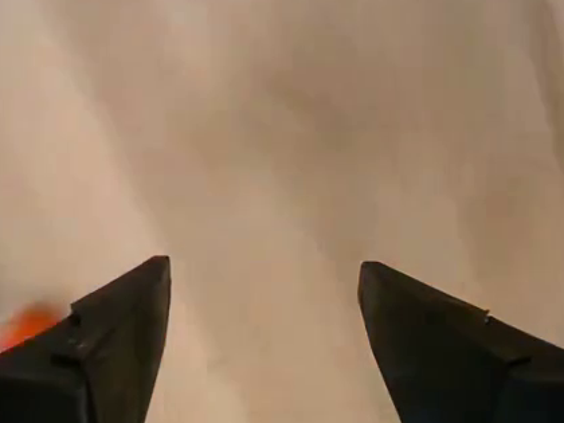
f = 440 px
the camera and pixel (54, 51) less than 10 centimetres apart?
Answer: No
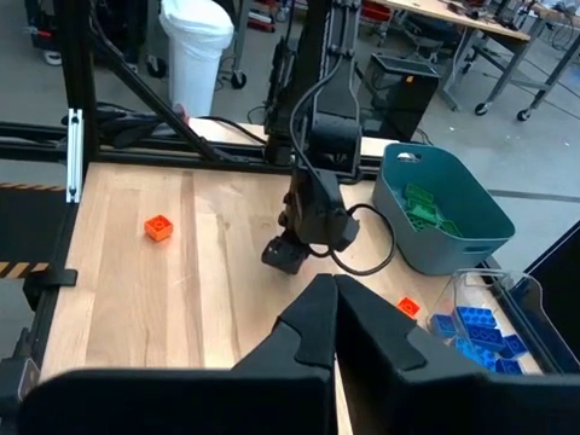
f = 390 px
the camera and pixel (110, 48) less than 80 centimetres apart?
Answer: Yes
